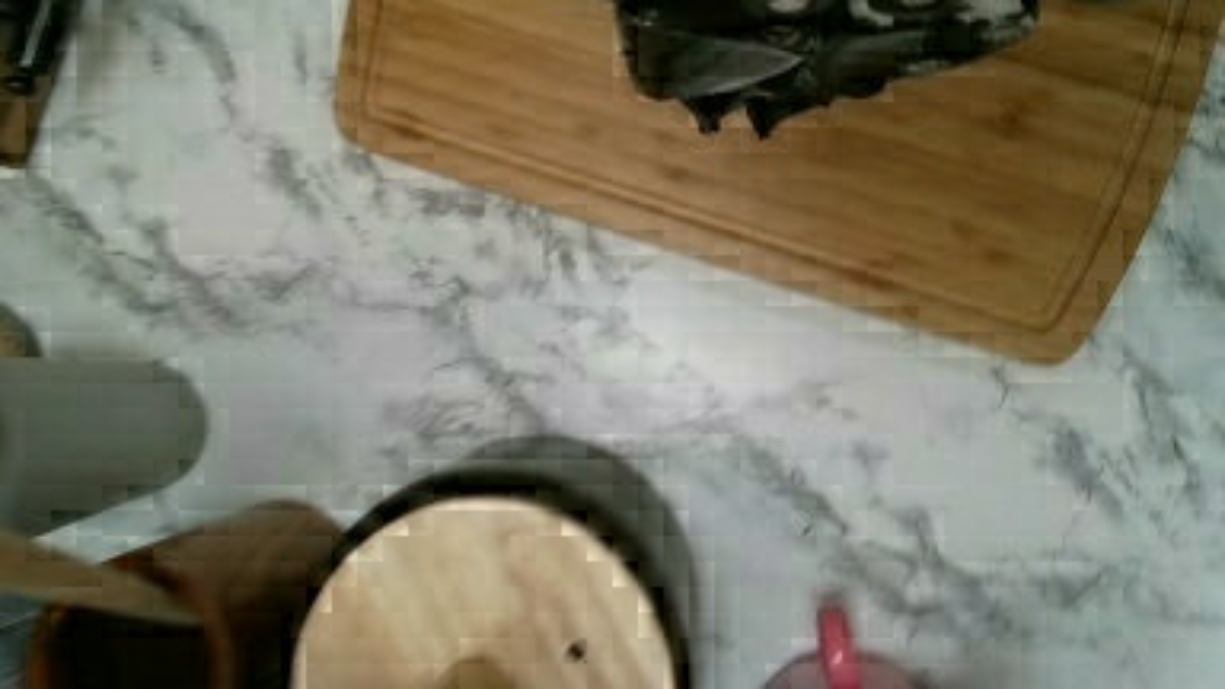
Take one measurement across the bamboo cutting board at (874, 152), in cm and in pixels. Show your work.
Actual size ~ 41.4 cm
Edges: (340, 113), (1170, 174)
Size in pixels = sqrt((1170 - 340)**2 + (174 - 113)**2) = 832 px
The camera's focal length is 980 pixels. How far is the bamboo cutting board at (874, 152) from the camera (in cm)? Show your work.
Depth = focal length * actual size / size in pixels = 980 * 41.4 / 832 = 48.8 cm
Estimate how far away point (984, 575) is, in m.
0.489
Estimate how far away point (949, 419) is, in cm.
49.5
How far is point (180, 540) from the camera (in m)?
0.427
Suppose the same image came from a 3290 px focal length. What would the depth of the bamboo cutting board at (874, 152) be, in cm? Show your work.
Depth = focal length * actual size / size in pixels = 3290 * 41.4 / 832 = 163.7 cm
